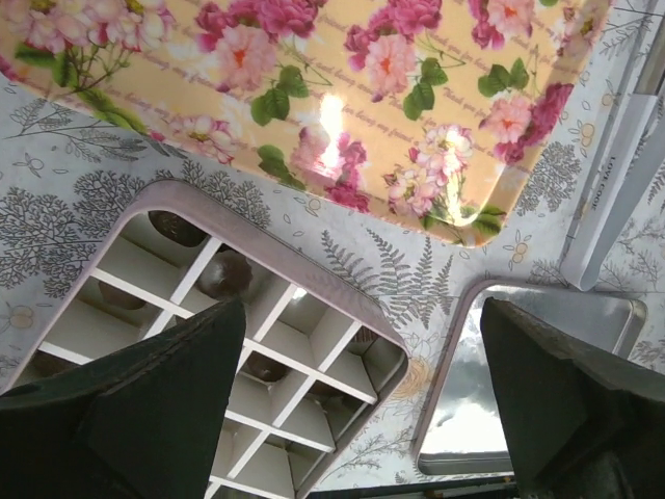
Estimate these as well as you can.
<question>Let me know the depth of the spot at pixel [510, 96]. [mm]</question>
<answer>Its depth is about 280 mm.</answer>
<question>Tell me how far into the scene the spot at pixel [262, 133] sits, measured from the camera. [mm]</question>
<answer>Approximately 257 mm.</answer>
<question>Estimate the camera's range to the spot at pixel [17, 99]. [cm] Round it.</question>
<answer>Somewhere near 23 cm.</answer>
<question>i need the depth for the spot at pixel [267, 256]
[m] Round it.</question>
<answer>0.24 m from the camera.</answer>
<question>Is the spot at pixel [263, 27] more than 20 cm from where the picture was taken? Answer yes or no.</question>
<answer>Yes</answer>
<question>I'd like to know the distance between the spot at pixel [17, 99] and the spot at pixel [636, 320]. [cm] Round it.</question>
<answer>Around 48 cm, point to point.</answer>
